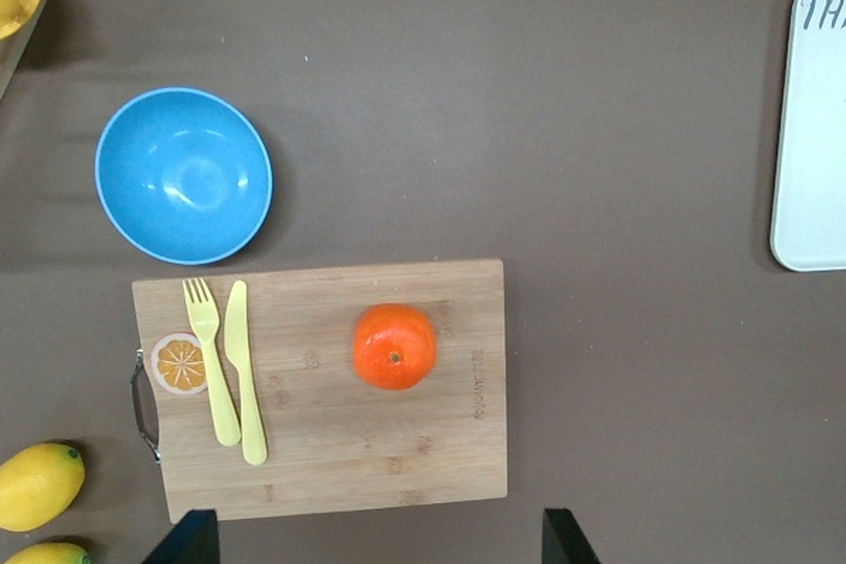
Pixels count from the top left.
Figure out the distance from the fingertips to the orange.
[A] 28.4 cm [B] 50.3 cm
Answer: A
